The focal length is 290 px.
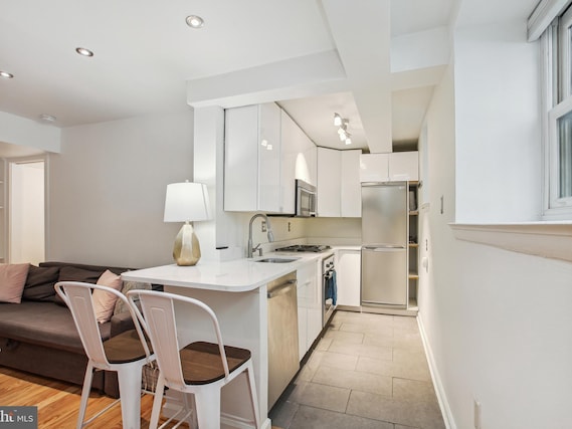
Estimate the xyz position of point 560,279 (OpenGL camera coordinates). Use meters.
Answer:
(0.64, -0.15, -0.67)

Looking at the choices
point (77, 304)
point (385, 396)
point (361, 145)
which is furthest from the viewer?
point (361, 145)

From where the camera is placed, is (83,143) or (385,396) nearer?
(385,396)

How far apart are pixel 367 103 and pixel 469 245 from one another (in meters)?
1.42

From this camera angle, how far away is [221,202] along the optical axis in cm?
248

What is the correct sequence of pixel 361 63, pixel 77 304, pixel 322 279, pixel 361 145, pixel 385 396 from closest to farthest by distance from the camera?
pixel 77 304
pixel 361 63
pixel 385 396
pixel 322 279
pixel 361 145

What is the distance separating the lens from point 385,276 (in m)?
3.99

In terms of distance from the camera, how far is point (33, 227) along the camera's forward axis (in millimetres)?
4438

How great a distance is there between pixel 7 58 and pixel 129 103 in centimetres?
89

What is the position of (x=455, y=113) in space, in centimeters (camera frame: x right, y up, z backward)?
(86, 51, -146)

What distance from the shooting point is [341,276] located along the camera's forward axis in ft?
13.5

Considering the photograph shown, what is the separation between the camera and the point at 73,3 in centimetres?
153

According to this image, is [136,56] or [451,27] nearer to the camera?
[451,27]

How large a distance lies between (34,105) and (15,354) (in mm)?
2306

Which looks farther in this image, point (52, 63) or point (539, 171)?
point (52, 63)

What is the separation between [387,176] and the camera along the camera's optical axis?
13.5 ft

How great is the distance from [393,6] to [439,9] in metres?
0.25

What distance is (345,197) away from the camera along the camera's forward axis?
174 inches

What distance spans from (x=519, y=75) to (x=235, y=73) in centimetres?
175

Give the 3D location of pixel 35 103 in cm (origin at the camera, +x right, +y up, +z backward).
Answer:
(-245, 108, -289)

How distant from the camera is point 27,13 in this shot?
5.29ft

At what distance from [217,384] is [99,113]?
120 inches

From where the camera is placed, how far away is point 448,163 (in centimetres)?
166
